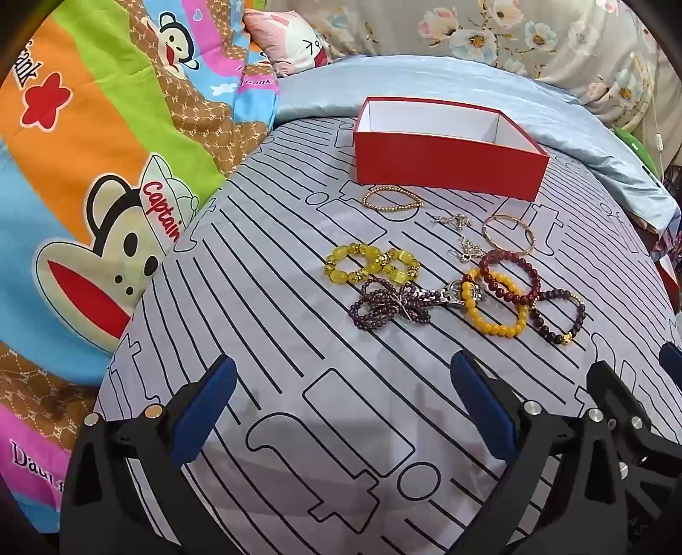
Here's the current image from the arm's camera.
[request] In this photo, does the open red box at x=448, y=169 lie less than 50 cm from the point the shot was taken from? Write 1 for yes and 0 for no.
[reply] 1
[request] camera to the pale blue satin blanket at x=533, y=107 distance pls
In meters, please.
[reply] Around 0.468 m
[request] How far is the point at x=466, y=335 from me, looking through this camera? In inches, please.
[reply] Around 6.7 in
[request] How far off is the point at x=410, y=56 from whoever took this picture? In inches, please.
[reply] Around 32.3 in
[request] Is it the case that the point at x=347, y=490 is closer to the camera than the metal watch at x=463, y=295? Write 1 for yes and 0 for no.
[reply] 1
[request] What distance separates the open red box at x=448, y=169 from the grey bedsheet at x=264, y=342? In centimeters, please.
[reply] Around 25.0 cm
